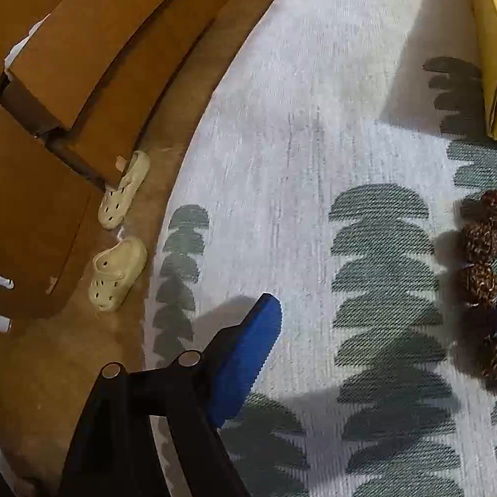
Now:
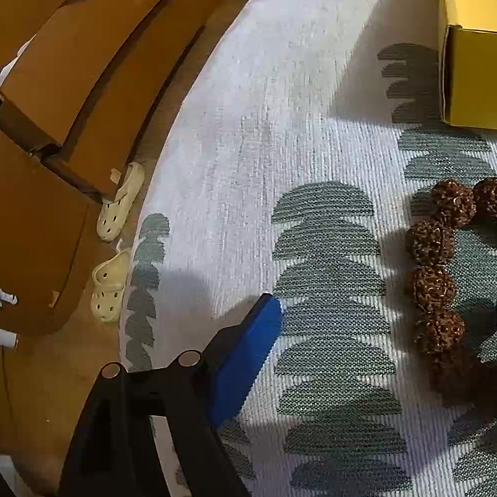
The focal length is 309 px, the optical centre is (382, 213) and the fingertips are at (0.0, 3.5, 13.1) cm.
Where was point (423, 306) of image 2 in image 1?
[474, 299]
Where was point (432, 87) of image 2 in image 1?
[475, 102]
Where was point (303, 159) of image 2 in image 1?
[360, 160]
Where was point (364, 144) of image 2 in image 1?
[417, 151]
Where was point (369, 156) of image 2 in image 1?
[422, 163]
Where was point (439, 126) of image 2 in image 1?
[482, 139]
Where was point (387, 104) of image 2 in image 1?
[435, 115]
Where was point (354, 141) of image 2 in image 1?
[407, 147]
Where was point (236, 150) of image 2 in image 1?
[284, 147]
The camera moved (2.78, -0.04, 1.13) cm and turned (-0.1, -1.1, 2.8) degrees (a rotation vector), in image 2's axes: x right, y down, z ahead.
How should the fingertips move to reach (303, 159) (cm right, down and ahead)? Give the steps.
In image 1: (360, 160)
Lens distortion: small
Without the rotation = (360, 160) rotated by (0.1, 1.1, -2.8) degrees = (363, 161)
Parallax in x = 363 − 303 = 60 px
Pixels from centre = 363 − 382 = -19 px
Depth = (focal length × move right − pixels from centre × move ahead) / parallax = (309 × 2.78 − (-19) × 1.13) / 60 = (859.02 − (-21.47)) / 60 = 880.49 / 60 = 14.7 cm
Right of the camera ≈ -3.9 cm
Down from the camera ≈ -2.7 cm
Offset = (right, down, depth) − fingertips = (-3.9, -2.7, 14.7) − (0.0, 3.5, 13.1) = (-3.9, -6.2, 1.6) cm
Would the fingertips close on that exact spot? no
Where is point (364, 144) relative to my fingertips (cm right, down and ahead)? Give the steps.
In image 1: (417, 151)
Lens distortion: small
Without the rotation = (417, 151) rotated by (0.1, 1.1, -2.8) degrees = (420, 149)
Parallax in x = 420 − 364 = 56 px
Pixels from centre = 420 − 382 = 38 px
Depth = (focal length × move right − pixels from centre × move ahead) / parallax = (309 × 2.78 − 38 × 1.13) / 56 = (859.02 − 42.94) / 56 = 816.08 / 56 = 14.6 cm
Right of the camera = (x − centre x) × depth / focal length = (364 − 382) × 14.6 / 309 = -0.9 cm
Down from the camera = (y − centre y) × depth / focal length = (144 − 213) × 14.6 / 309 = -3.3 cm
Offset = (right, down, depth) − fingertips = (-0.9, -3.3, 14.6) − (0.0, 3.5, 13.1) = (-0.9, -6.8, 1.5) cm
Would the fingertips close on that exact spot? no
